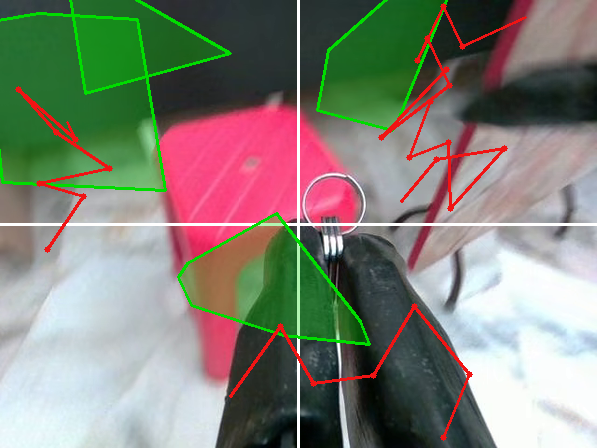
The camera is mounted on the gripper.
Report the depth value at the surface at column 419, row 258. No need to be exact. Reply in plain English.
Looking through the camera, the surface at column 419, row 258 is about 69 centimeters away.
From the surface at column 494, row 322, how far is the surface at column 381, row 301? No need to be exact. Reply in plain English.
The distance separating the surface at column 494, row 322 and the surface at column 381, row 301 is roughly 105 centimeters.
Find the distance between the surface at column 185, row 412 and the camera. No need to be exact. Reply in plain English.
From where the picture was taken, the surface at column 185, row 412 is about 80 centimeters away.
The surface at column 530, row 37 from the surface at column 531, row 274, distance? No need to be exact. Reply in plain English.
The surface at column 530, row 37 and the surface at column 531, row 274 are 86 centimeters apart.
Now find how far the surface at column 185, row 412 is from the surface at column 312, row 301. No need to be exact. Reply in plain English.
Taking depth into account, the surface at column 312, row 301 and the surface at column 185, row 412 are 86 centimeters apart.
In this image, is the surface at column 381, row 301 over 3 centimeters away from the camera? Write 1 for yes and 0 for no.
1
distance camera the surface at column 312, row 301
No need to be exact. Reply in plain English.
The surface at column 312, row 301 is at a depth of 6 centimeters.
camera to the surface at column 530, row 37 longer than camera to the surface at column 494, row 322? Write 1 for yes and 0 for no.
0
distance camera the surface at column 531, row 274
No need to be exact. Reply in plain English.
The surface at column 531, row 274 has a depth from the camera of 106 centimeters.
